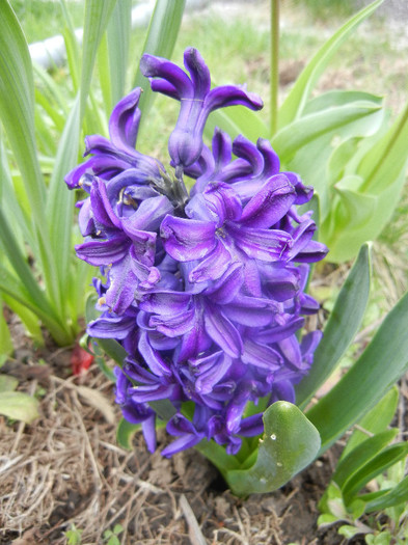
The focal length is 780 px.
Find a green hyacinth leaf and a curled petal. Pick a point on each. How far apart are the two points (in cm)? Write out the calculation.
Green hyacinth leaf: at (340, 327), depth ≈ 30.5 cm
Curled petal: at (126, 121), depth ≈ 28.0 cm
Offset across the image ≈ 11.1 cm
Depth offset = 30.5 − 28.0 = 2.5 cm
Straight-line distance = √(offset across the image² + depth offset²) = √(11.1² + 2.5²) = 11.4 cm
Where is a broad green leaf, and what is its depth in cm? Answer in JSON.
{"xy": [63, 200], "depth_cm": 36.1}
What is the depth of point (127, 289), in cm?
25.8
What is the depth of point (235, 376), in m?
0.282
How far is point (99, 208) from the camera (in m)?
0.250
